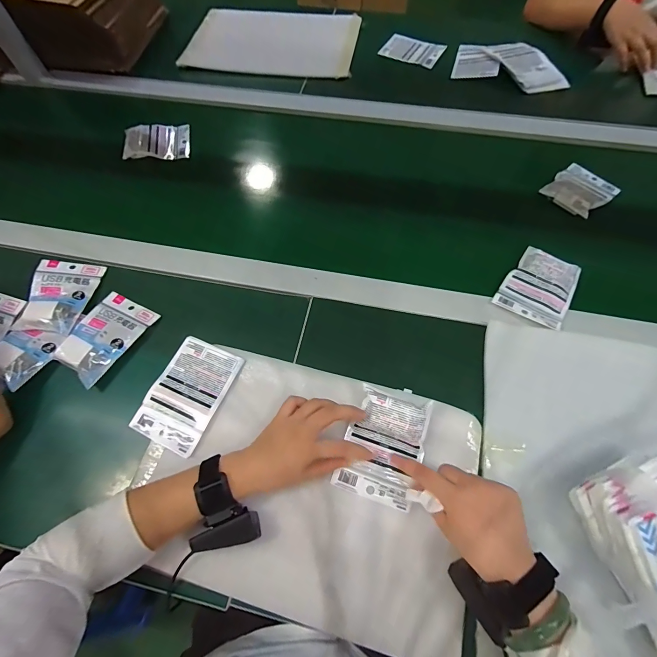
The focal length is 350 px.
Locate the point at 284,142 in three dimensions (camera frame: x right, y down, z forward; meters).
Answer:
(-0.110, -0.470, 0.872)

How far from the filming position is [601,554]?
14.42 inches

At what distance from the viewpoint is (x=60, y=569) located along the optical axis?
321mm

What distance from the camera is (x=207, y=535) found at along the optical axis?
0.373 metres

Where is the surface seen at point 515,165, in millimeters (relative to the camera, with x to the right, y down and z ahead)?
(393, -342, 726)

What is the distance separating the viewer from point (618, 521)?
1.109ft

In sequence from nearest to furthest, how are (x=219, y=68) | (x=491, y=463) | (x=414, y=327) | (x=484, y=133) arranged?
(x=491, y=463) → (x=414, y=327) → (x=484, y=133) → (x=219, y=68)

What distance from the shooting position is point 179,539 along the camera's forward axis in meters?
0.382

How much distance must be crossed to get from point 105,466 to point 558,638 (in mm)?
659

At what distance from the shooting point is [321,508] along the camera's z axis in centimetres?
41.2

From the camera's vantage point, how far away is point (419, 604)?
367 millimetres

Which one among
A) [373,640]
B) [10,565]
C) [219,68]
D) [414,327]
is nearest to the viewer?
[10,565]

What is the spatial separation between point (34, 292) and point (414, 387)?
2.078 feet

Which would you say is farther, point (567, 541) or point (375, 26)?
point (375, 26)

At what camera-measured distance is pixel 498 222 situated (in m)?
0.772

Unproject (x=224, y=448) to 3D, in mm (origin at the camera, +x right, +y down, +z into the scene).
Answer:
(-132, 153, 440)

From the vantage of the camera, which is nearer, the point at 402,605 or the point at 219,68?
the point at 402,605

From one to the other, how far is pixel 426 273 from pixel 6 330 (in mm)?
654

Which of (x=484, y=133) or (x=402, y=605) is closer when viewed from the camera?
(x=402, y=605)

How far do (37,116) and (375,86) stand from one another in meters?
0.788

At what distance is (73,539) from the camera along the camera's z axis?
342mm

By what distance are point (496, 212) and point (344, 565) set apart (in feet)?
2.427

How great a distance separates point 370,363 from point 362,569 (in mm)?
324
